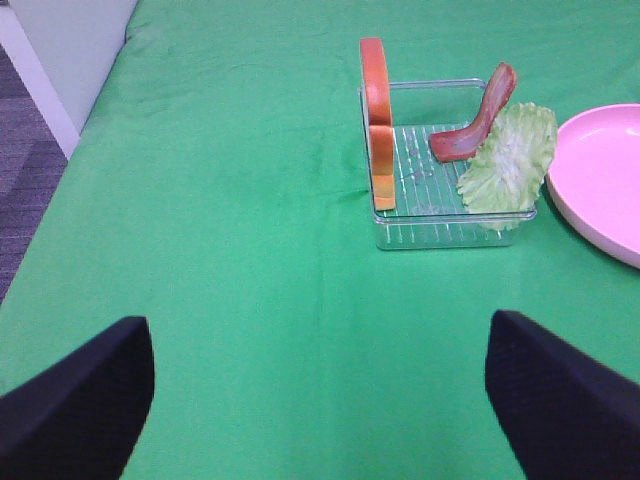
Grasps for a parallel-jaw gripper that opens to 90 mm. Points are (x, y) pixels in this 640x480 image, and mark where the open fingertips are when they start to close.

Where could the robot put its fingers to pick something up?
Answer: [[460, 138], [561, 154]]

